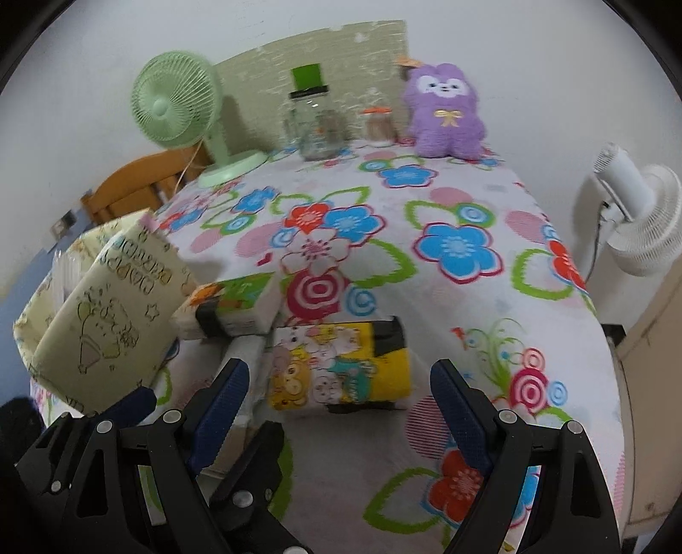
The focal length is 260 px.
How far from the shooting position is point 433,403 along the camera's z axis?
5.09 inches

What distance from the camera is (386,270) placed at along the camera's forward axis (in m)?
0.21

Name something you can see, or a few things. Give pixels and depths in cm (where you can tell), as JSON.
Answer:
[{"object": "yellow cartoon tissue pack", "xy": [341, 367], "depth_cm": 12.9}, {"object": "glass jar", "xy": [318, 124]}, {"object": "small jar", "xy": [377, 124], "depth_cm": 42.0}, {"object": "white fan", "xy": [635, 213]}, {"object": "green fan", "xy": [179, 107], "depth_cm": 31.7}, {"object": "purple plush rabbit", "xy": [446, 113], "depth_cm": 33.2}]

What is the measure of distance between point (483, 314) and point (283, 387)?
13.7cm

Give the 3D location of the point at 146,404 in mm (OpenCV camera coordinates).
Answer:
(-119, 70, 119)

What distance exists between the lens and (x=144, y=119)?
1.083 feet

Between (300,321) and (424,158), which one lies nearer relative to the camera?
(300,321)

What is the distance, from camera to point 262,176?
0.44m

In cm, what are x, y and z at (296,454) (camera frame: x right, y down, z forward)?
(-2.3, 8.8, 12.2)

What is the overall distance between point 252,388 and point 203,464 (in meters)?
0.09

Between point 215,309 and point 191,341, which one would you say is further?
point 191,341

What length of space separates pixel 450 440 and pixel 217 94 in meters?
0.56

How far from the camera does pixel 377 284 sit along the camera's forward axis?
19.9 cm

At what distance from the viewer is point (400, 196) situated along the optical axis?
0.29 meters

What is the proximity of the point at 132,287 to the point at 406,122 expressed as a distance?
0.57m

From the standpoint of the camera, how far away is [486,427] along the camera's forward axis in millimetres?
65

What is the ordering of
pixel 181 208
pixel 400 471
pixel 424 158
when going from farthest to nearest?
pixel 181 208, pixel 424 158, pixel 400 471

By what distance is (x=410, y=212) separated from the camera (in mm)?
264
